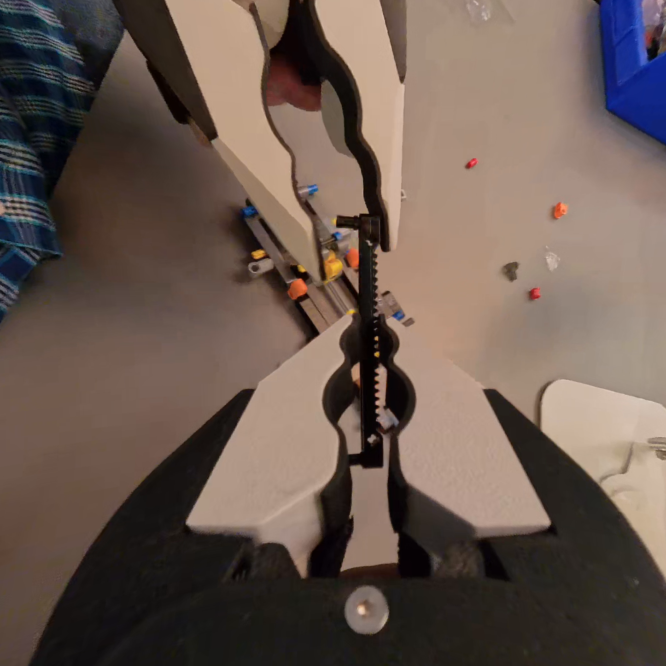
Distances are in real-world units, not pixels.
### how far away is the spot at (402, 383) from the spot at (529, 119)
40.6 cm

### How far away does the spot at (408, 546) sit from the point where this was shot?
22.3 cm

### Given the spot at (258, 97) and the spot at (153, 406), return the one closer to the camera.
the spot at (258, 97)

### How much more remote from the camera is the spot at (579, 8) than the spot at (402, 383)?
36.2 cm

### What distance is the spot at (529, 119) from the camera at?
37.4 cm

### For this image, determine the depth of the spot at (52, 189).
23.5 cm

